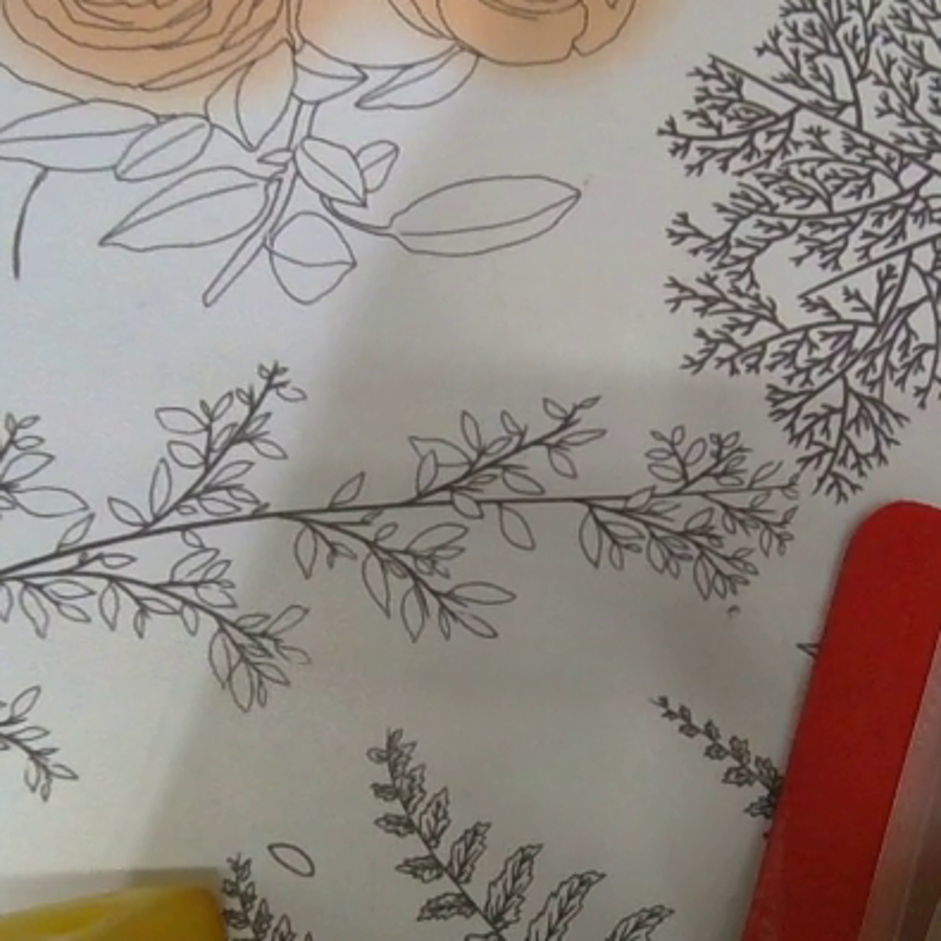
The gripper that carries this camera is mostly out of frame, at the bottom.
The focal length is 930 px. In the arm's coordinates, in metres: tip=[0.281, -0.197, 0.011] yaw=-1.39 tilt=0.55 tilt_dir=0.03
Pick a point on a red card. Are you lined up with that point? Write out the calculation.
Red card: pixel (913, 553)
Spot straight below the gripper: (612, 896)
Error right in the image ≈ 0.033 m
Error up in the image ≈ 0.035 m
Image right, in the arm's axes = (cos(yaw), sin(yaw)) = (cos(-1.39), sin(-1.39)) = (0.180, -0.984)
Image up, in the arm's axes = (-sin(yaw), cos(yaw)) = (0.984, 0.180)
Move = error right × image right + error up × image up = 0.033 × (0.180, -0.984) + 0.035 × (0.984, 0.180) = (0.040, -0.026) m
Goal = tip + move = (0.281, -0.197) + (0.040, -0.026) = (0.321, -0.223) m
Length of the move = √(0.040² + (-0.026)²) = 0.048 m
Lined up (within 0.02 m)? 0.048 ≥ 0.02, so no
